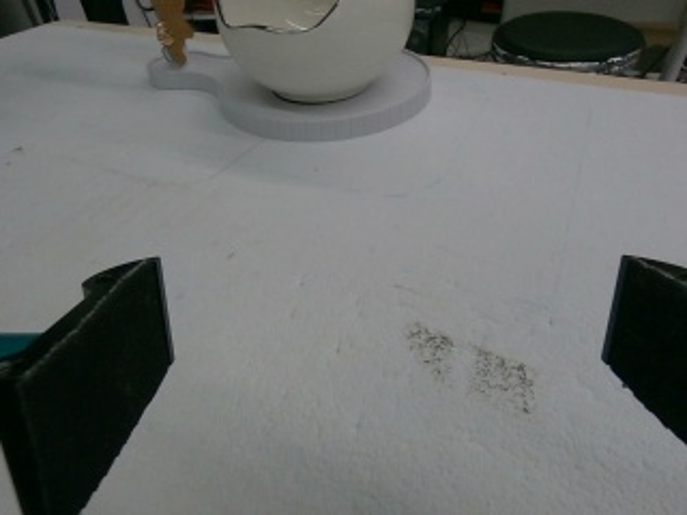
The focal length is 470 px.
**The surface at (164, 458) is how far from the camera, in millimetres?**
About 156 millimetres.

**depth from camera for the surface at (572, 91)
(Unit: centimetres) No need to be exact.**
About 35 centimetres.

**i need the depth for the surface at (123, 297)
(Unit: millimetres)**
About 76 millimetres.

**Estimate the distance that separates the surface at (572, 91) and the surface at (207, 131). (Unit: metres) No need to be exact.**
About 0.27 metres.

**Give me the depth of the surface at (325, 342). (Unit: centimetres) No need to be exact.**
About 19 centimetres.

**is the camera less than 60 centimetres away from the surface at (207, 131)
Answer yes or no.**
Yes.

